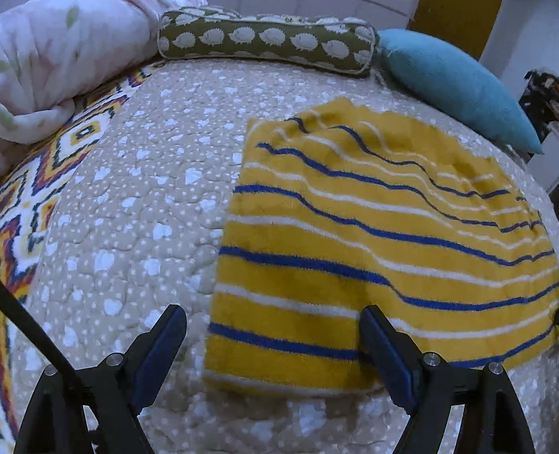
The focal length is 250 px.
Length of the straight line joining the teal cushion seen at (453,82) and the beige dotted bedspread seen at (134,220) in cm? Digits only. 51.6
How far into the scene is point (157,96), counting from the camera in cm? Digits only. 28.9
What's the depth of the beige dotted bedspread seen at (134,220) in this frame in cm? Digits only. 16.6
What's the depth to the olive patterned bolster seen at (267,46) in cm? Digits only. 35.1
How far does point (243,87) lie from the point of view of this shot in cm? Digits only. 31.2
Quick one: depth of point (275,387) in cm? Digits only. 10.1
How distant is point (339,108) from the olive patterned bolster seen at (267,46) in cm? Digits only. 25.9
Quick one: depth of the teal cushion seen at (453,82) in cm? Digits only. 31.0
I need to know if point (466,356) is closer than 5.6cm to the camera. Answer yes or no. no
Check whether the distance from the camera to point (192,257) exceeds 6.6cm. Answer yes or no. yes
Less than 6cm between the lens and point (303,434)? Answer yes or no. no
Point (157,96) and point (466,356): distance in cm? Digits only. 43.7
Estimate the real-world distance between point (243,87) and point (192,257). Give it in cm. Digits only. 26.7
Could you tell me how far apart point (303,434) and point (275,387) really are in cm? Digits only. 4.0
